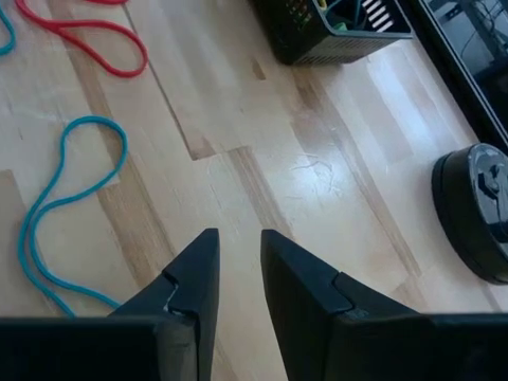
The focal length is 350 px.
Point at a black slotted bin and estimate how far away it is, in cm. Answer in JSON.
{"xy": [307, 42], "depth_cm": 23.4}
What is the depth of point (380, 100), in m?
0.314
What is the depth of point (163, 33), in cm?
21.9
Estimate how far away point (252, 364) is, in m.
0.170
